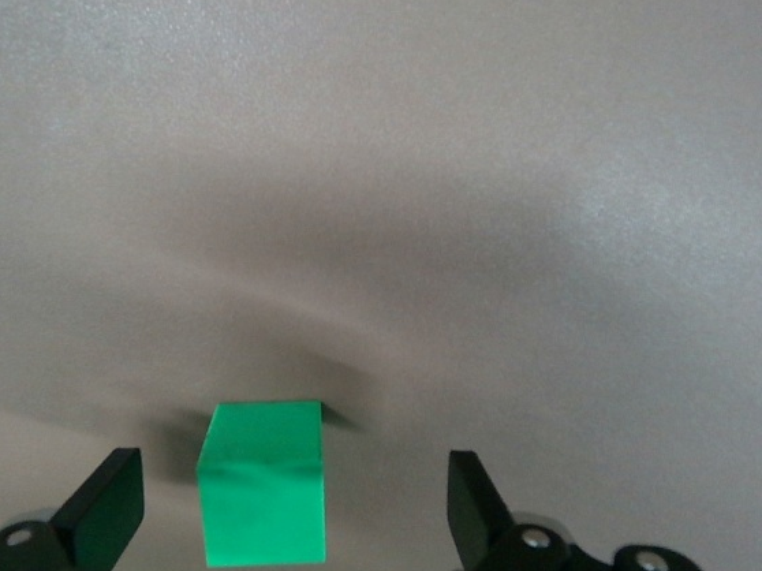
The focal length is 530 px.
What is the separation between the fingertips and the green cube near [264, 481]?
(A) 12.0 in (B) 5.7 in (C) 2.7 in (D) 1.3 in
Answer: D
